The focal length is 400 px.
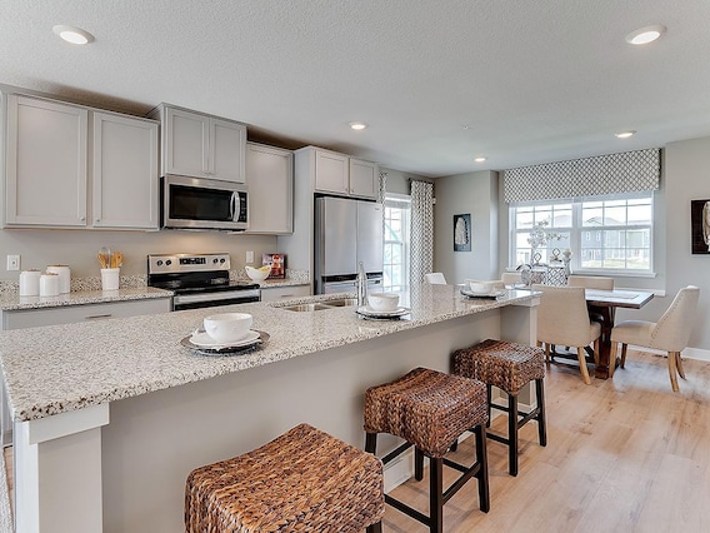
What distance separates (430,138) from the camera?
431 cm

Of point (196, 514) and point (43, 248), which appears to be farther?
point (43, 248)

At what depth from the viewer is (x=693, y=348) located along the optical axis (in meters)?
4.32

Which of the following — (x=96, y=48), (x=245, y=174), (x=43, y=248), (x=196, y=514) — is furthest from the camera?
(x=245, y=174)

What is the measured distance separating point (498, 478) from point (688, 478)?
102cm

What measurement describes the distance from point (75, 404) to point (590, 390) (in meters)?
3.72

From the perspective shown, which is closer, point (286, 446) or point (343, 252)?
point (286, 446)

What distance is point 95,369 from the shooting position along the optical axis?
1050 millimetres

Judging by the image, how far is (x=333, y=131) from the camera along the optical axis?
4.12 meters

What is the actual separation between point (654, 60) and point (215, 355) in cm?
308

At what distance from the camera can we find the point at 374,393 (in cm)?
174

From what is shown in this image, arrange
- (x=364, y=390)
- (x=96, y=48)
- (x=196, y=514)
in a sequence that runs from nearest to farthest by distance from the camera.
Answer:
(x=196, y=514)
(x=364, y=390)
(x=96, y=48)

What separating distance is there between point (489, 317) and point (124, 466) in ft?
7.63

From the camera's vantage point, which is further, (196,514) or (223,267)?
(223,267)

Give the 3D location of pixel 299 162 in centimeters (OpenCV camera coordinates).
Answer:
(-61, -115, 443)

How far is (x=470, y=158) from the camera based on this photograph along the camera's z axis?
5245 mm

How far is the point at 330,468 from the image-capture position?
1.11m

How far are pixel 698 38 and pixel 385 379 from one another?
2597mm

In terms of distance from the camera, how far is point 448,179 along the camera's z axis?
21.6 ft

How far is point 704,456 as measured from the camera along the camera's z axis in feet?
7.55

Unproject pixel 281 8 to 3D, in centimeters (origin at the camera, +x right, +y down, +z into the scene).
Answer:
(-37, -131, 204)

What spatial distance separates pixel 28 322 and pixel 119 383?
2.32m

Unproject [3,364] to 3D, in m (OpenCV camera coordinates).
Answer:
(-0.94, 0.26, 1.10)
